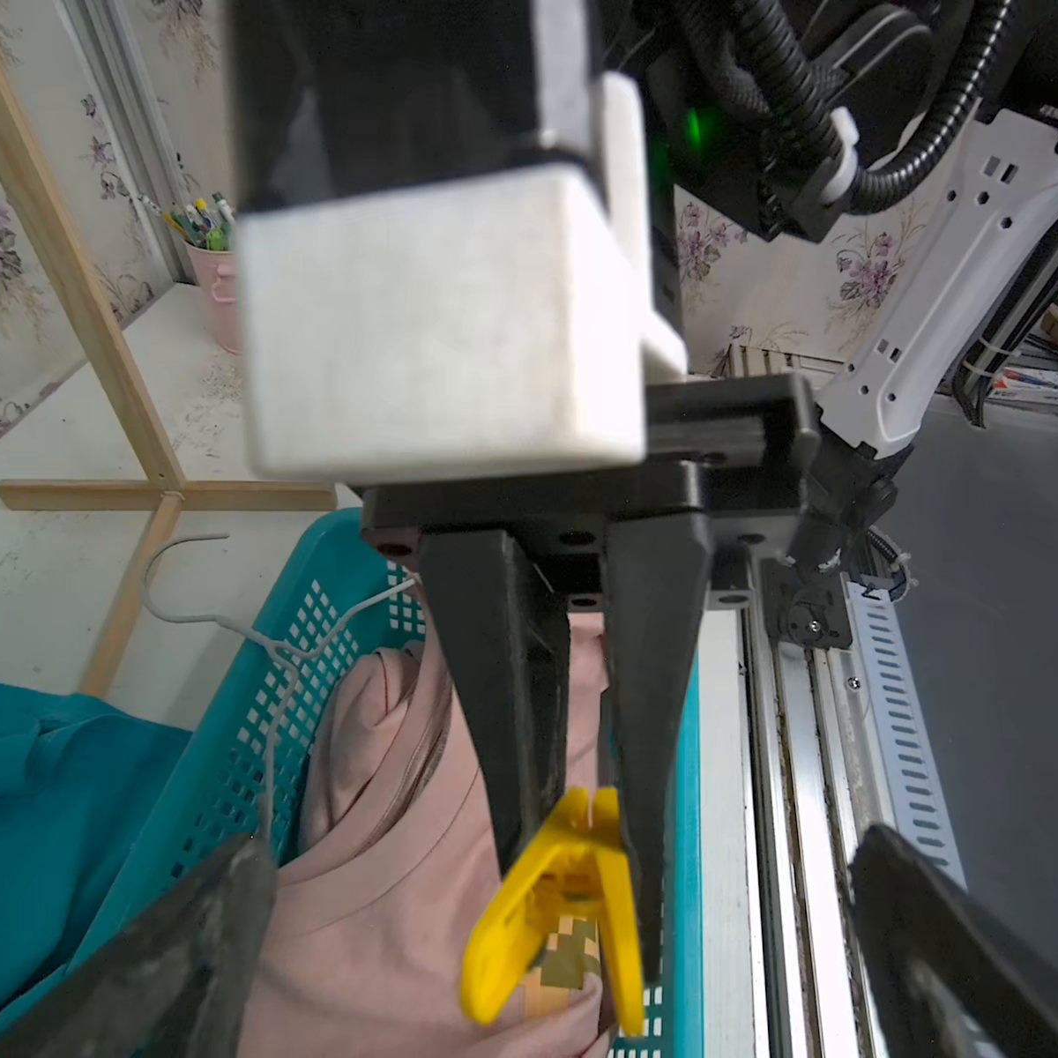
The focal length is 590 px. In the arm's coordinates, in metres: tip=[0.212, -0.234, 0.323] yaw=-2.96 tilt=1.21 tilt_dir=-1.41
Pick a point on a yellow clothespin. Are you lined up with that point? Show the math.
Yellow clothespin: pixel (570, 875)
Where the gripper would land if lowered vertically: (559, 887)
Error right in the image ≈ 0.002 m
Error up in the image ≈ 0.002 m
Image right, in the arm's axes = (cos(yaw), sin(yaw)) = (cos(-2.96), sin(-2.96)) = (-0.984, -0.181)
Image up, in the arm's axes = (-sin(yaw), cos(yaw)) = (0.181, -0.984)
Move = error right × image right + error up × image up = 0.002 × (-0.984, -0.181) + 0.002 × (0.181, -0.984) = (-0.002, -0.002) m
Goal = tip + move = (0.212, -0.234) + (-0.002, -0.002) = (0.210, -0.236) m
Distance to move = √((-0.002)² + (-0.002)²) = 0.003 m
Lined up (within 0.02 m)? 0.003 < 0.02, so yes
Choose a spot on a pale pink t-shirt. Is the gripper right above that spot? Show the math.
Pale pink t-shirt: pixel (389, 887)
Where the gripper would land if lowered vertically: (559, 887)
Error right in the image ≈ -0.077 m
Error up in the image ≈ 0.048 m
Image right, in the arm's axes = (cos(yaw), sin(yaw)) = (cos(-2.96), sin(-2.96)) = (-0.984, -0.181)
Image up, in the arm's axes = (-sin(yaw), cos(yaw)) = (0.181, -0.984)
Move = error right × image right + error up × image up = -0.077 × (-0.984, -0.181) + 0.048 × (0.181, -0.984) = (0.084, -0.033) m
Goal = tip + move = (0.212, -0.234) + (0.084, -0.033) = (0.296, -0.267) m
Distance to move = √(0.084² + (-0.033)²) = 0.090 m
Lined up (within 0.02 m)? 0.090 ≥ 0.02, so no
